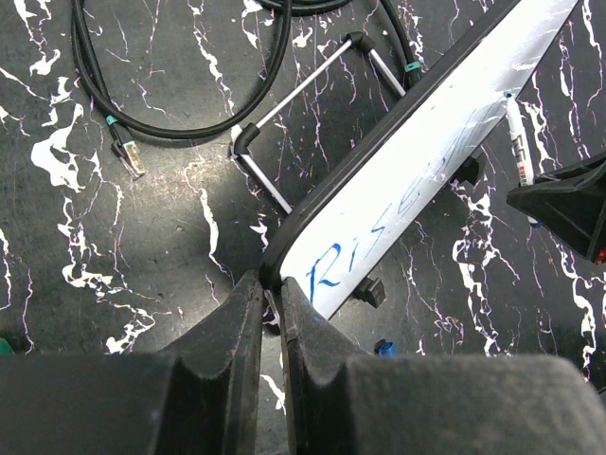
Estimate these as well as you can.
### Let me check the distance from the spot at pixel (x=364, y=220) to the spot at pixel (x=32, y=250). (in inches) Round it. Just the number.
8

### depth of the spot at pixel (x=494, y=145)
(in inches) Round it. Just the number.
16

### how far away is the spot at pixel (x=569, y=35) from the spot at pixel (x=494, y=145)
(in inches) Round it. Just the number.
7

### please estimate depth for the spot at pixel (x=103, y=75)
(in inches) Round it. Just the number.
11

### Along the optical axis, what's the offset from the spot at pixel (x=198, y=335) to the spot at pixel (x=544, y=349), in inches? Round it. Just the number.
14

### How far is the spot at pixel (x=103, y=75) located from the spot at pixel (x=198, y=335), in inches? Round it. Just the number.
10

